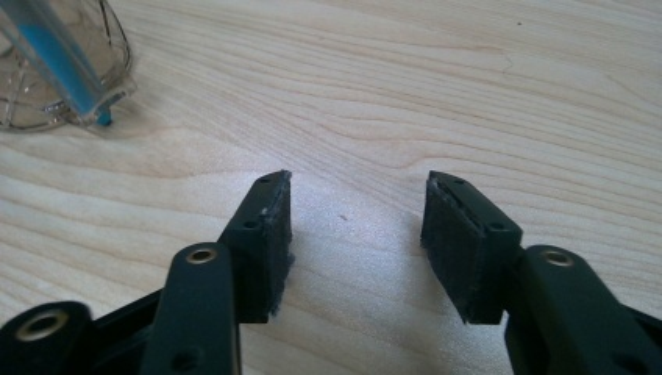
What distance is the brush handle at column 66, row 66 from the camera at? Round it. Write numbers in words.
Answer: eleven centimetres
how much further is the spot at column 209, row 94 than the spot at column 330, row 191 from the cam
Round it. Write numbers in words.
Answer: three centimetres
How far does the spot at column 464, row 344 lie from the point of view of this shot? Round it. Write numbers in words.
Answer: nine centimetres
Is the distance from the camera to the spot at column 386, row 249 greater than the distance to the spot at column 225, row 138? (yes/no)
Answer: no
Is the distance from the camera to the spot at column 380, row 228 smaller than the distance from the camera to the spot at column 306, row 82? (yes/no)
Answer: yes
I need the actual distance from the brush handle at column 66, row 66 to the spot at column 225, row 138, not the on-screen one. Round it. Write numbers in words.
Answer: five centimetres
